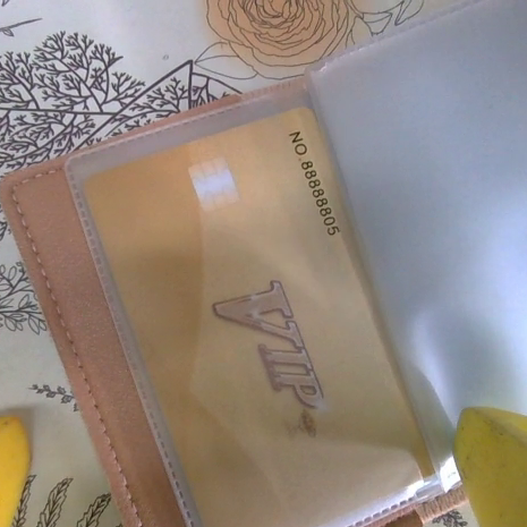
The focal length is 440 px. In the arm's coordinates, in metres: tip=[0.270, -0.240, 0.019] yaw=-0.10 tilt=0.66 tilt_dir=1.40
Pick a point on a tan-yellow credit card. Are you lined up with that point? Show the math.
Tan-yellow credit card: pixel (239, 329)
Going straight down, the gripper lands at: (240, 434)
Error right in the picture: about 0.000 m
Error up in the picture: about 0.022 m
Picture right, in the arm's axes = (cos(yaw), sin(yaw)) = (cos(-0.10), sin(-0.10)) = (0.995, -0.100)
Picture up, in the arm's axes = (-sin(yaw), cos(yaw)) = (0.100, 0.995)
Move = error right * picture right + error up * picture up = 0.000 * (0.995, -0.100) + 0.022 * (0.100, 0.995) = (0.002, 0.022) m
Target = tip + move = (0.270, -0.240) + (0.002, 0.022) = (0.272, -0.218) m
Length of the move = sqrt(0.002^2 + 0.022^2) = 0.022 m
Lined up (within 0.02 m)? 0.022 >= 0.02, so no
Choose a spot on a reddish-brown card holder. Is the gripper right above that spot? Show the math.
Reddish-brown card holder: pixel (94, 329)
Going straight down, the gripper lands at: (240, 434)
Error right in the picture: about -0.031 m
Error up in the picture: about 0.022 m
Picture right, in the arm's axes = (cos(yaw), sin(yaw)) = (cos(-0.10), sin(-0.10)) = (0.995, -0.100)
Picture up, in the arm's axes = (-sin(yaw), cos(yaw)) = (0.100, 0.995)
Move = error right * picture right + error up * picture up = -0.031 * (0.995, -0.100) + 0.022 * (0.100, 0.995) = (-0.029, 0.025) m
Target = tip + move = (0.270, -0.240) + (-0.029, 0.025) = (0.241, -0.215) m
Length of the move = sqrt((-0.029)^2 + 0.025^2) = 0.038 m
Lined up (within 0.02 m)? 0.038 >= 0.02, so no
